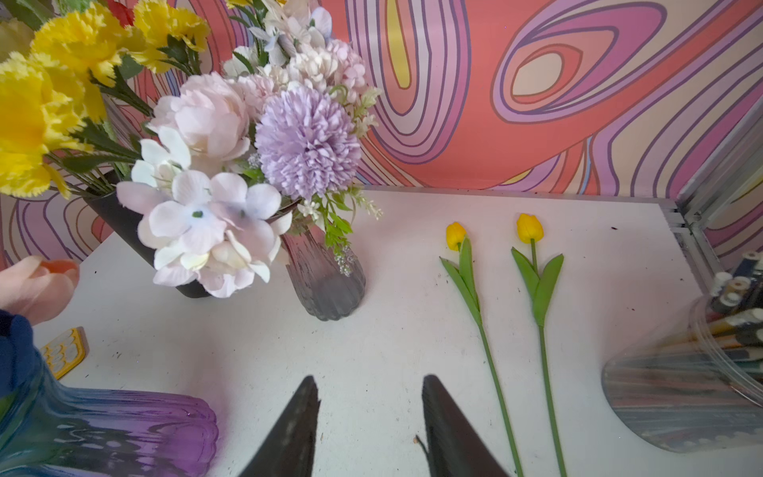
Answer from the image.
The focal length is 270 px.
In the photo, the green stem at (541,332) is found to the right of the gripper.
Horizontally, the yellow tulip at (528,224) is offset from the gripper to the right.
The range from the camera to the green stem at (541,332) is 13.3 in.
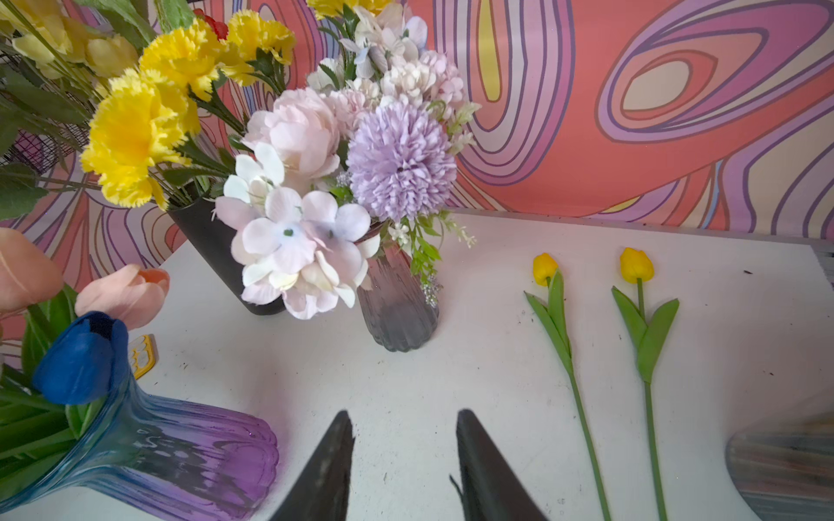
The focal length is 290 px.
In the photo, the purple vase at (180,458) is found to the left of the gripper.
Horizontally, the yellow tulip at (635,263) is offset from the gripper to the right.
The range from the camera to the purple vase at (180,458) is 10.3 in.
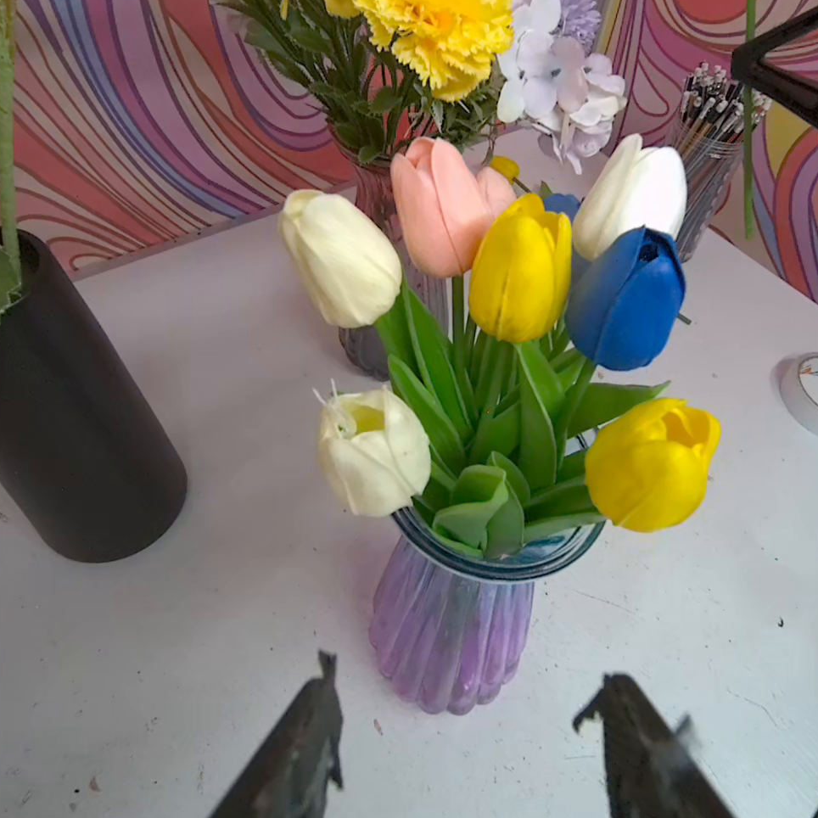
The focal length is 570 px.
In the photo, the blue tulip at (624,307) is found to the right of the gripper.
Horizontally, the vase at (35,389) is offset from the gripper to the left.
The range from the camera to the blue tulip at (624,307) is 6.5 in.
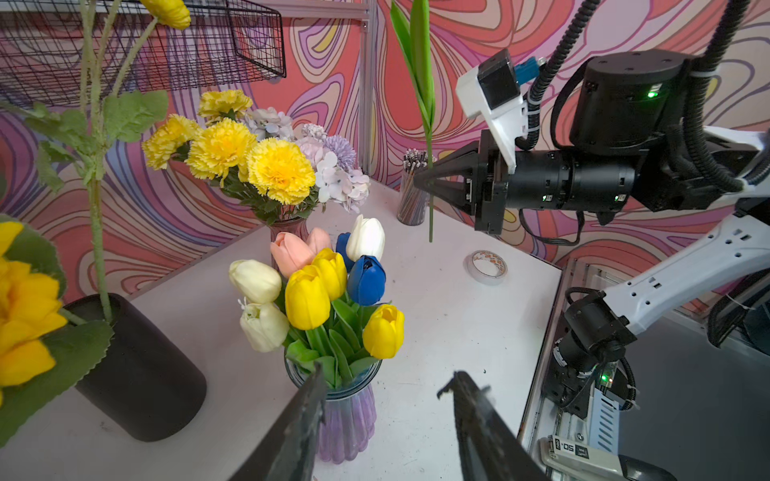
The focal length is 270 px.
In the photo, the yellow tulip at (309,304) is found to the left of the gripper.
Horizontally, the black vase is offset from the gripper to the left.
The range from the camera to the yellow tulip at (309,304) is 7.8 in.
